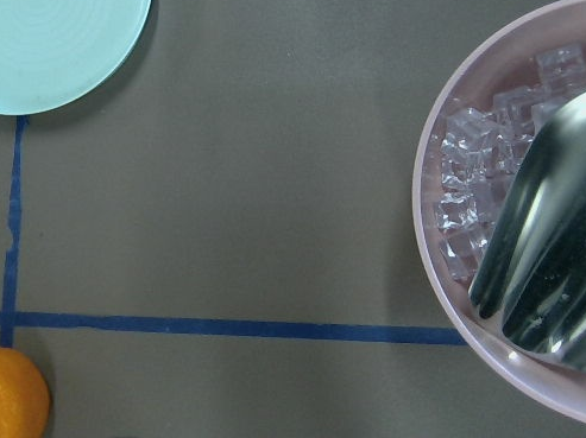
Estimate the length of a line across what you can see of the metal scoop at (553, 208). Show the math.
True span ≈ 12.3 cm
Endpoints: (553, 116), (553, 362)
Span in pixels = 362 - 116 = 246 px
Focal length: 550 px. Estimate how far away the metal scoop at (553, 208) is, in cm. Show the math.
Distance = focal length · true span / span in pixels = 550 · 12.3 / 246 = 27.5 cm
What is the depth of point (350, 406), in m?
0.34
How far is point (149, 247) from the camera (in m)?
0.37
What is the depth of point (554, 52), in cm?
30.3
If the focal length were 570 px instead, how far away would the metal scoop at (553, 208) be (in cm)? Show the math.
Distance = focal length · true span / span in pixels = 570 · 12.3 / 246 = 28.5 cm
